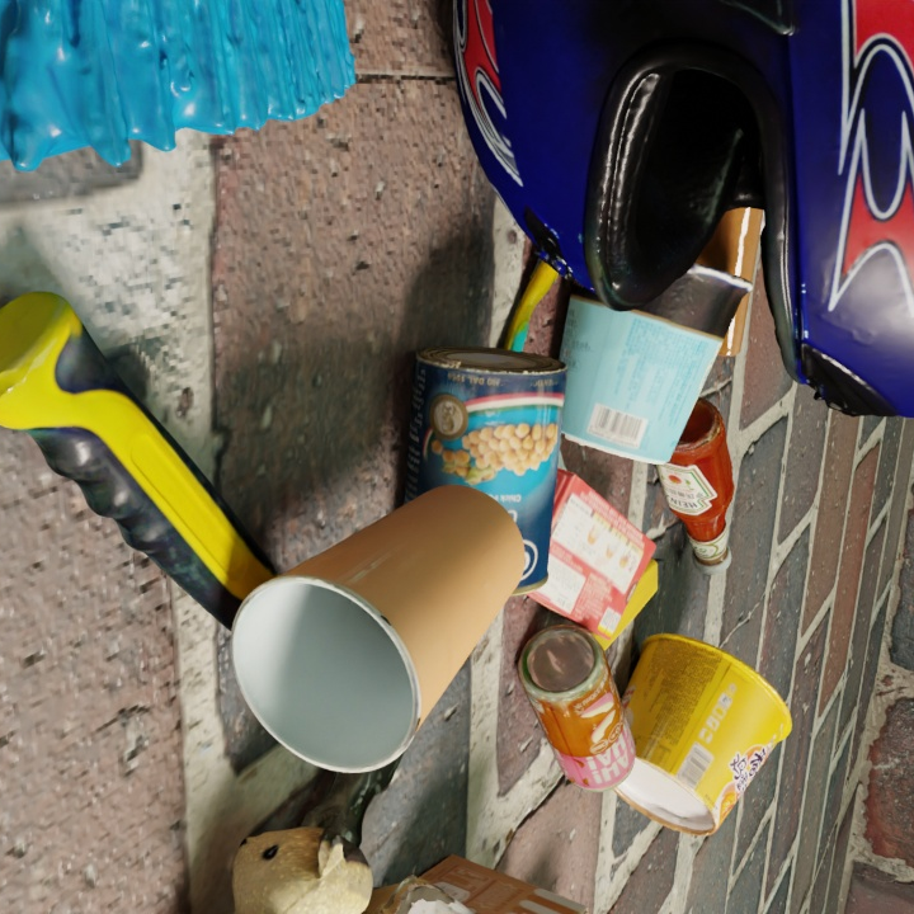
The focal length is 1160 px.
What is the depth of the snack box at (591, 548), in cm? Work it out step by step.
Opposite edges: (555, 487), (654, 550)
Physical span ≈ 7.6 cm
Span in pixels = √((654 − 555)² + (550 − 487)²) = 117 px
Depth = focal length × physical span ÷ span in pixels = 1160 × 7.6 ÷ 117 = 75.4 cm
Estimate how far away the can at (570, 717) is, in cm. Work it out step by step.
Opposite edges: (549, 627), (605, 790)
Physical span ≈ 11.8 cm
Span in pixels = √((605 − 549)² + (790 − 627)²) = 172 px
Depth = focal length × physical span ÷ span in pixels = 1160 × 11.8 ÷ 172 = 79.6 cm
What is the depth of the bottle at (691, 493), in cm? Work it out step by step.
Opposite edges: (697, 401), (723, 564)
Physical span ≈ 13.7 cm
Span in pixels = √((723 − 697)² + (564 − 401)²) = 165 px
Depth = focal length × physical span ÷ span in pixels = 1160 × 13.7 ÷ 165 = 96.3 cm
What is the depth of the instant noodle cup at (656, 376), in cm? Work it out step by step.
Opposite edges: (667, 289), (667, 463)
Physical span ≈ 10.6 cm
Span in pixels = 463 − 289 = 174 px
Depth = focal length × physical span ÷ span in pixels = 1160 × 10.6 ÷ 174 = 70.7 cm
